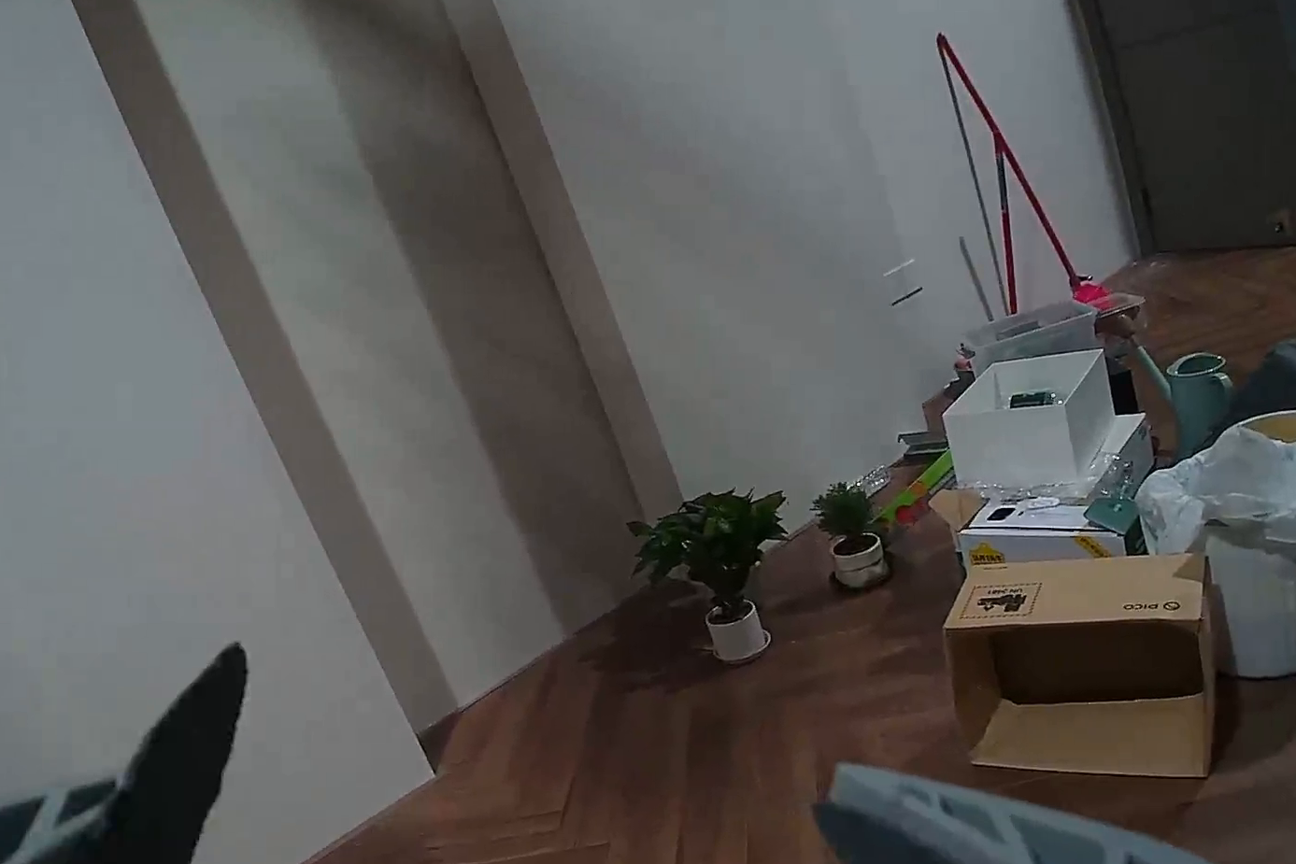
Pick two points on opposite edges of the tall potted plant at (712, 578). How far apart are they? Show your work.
Actual size ≈ 34.9 cm
Edge pixels: (704, 494), (720, 659)
Size in the image = √((720 − 704)² + (659 − 494)²) = 166 px
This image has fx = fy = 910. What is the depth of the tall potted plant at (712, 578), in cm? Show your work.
Depth = focal length × actual size ÷ size in the image = 910 × 34.9 ÷ 166 = 191.3 cm
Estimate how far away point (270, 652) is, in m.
1.662
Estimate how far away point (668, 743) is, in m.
1.609
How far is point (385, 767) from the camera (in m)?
1.782
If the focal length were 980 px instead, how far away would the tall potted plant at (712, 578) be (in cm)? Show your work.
Depth = focal length × actual size ÷ size in the image = 980 × 34.9 ÷ 166 = 206.0 cm
